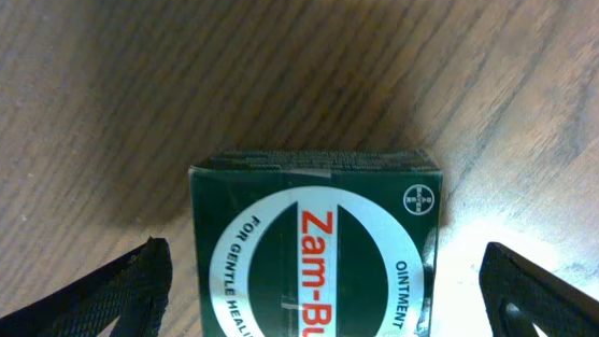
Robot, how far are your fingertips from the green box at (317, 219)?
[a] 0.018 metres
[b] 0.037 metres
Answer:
[a]
